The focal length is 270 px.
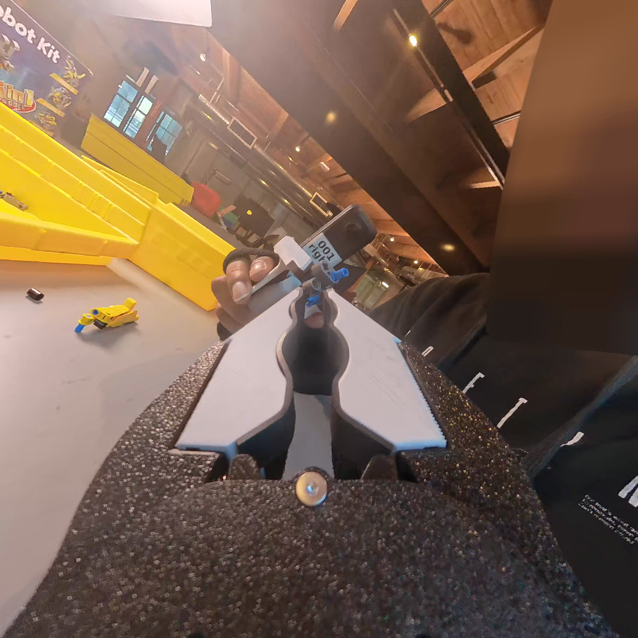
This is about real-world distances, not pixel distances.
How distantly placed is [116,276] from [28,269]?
10.2 cm

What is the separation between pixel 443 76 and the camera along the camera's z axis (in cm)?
245.0

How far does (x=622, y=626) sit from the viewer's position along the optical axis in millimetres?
150

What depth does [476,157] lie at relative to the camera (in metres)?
3.543

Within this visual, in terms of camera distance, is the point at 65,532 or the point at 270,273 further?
the point at 270,273

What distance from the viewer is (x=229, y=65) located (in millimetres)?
4138

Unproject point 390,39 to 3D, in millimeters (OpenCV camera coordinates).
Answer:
(747, -2931, 2806)

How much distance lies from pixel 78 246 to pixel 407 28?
127.13 inches

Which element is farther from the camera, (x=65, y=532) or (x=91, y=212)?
(x=91, y=212)

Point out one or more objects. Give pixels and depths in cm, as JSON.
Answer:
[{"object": "grey table", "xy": [69, 380], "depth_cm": 18.9}, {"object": "small yellow assembly", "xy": [110, 315], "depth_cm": 24.5}]

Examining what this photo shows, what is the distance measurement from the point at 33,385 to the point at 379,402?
0.726 feet

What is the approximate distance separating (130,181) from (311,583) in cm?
66.4

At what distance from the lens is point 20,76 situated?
16.26 inches

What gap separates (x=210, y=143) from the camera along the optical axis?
4.809 metres

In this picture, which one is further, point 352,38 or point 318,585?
point 352,38

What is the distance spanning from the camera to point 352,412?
0.072 metres

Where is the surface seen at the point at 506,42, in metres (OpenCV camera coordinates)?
(1.604, -2.369, 2.289)

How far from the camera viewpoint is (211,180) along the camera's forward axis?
4.795 m
